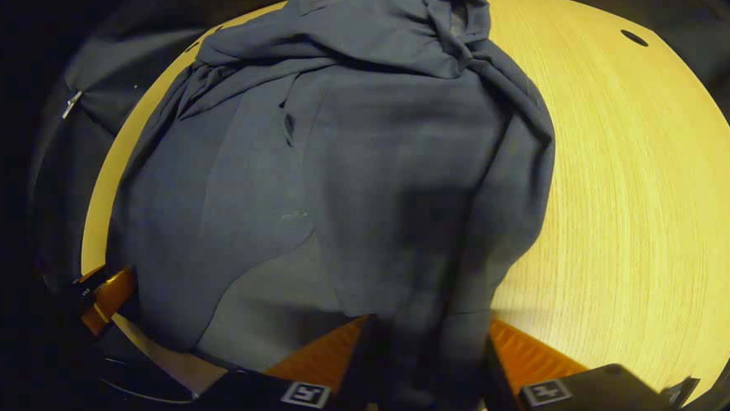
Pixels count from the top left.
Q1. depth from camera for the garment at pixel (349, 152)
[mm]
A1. roughly 186 mm

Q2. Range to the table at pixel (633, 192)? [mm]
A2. roughly 124 mm

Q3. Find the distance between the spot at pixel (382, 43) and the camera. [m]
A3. roughly 0.202 m

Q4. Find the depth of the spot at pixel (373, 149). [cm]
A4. roughly 18.3 cm

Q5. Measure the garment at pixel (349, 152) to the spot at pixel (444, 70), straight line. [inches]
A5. roughly 4.8 in

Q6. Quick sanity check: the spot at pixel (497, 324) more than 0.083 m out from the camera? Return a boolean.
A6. true

